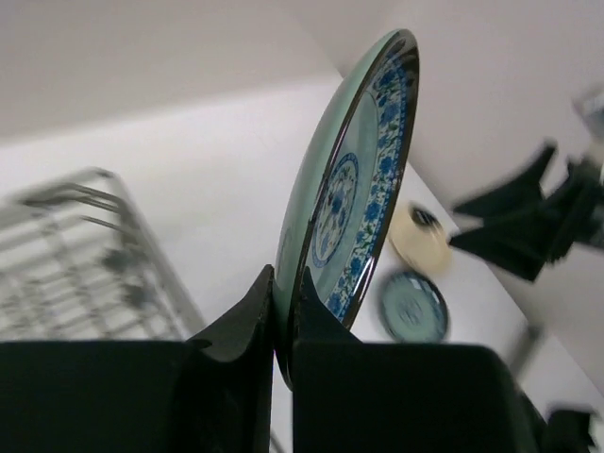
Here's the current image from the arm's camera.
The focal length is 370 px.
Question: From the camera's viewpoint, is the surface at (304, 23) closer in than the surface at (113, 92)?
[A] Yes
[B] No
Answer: B

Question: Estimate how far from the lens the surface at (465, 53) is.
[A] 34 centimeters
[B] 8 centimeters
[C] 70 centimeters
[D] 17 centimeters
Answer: C

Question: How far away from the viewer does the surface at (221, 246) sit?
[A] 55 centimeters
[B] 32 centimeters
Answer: A

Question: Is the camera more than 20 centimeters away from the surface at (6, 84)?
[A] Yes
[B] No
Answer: A

